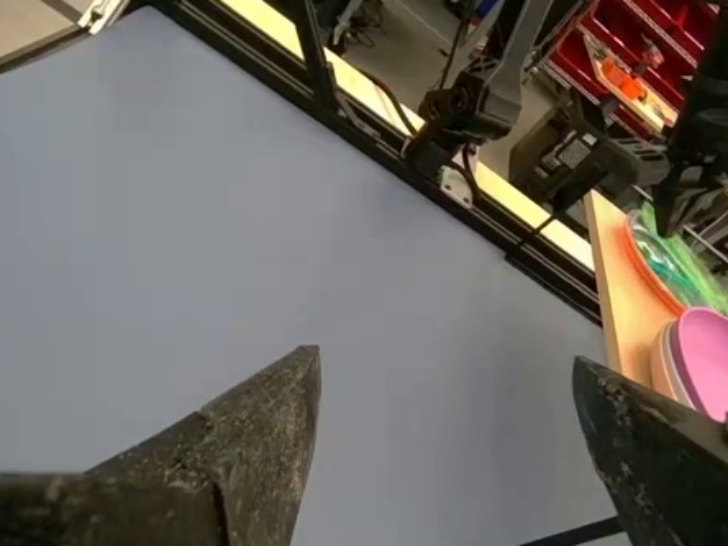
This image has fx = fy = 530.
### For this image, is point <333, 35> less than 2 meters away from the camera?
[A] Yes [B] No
B

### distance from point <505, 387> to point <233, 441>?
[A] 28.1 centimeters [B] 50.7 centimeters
B

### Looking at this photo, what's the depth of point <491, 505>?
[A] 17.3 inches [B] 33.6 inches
A

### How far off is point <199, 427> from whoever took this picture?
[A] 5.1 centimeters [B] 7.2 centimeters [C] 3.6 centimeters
B

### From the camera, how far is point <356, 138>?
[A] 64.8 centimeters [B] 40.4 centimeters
A

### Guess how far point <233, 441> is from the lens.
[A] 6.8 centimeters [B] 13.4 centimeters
A

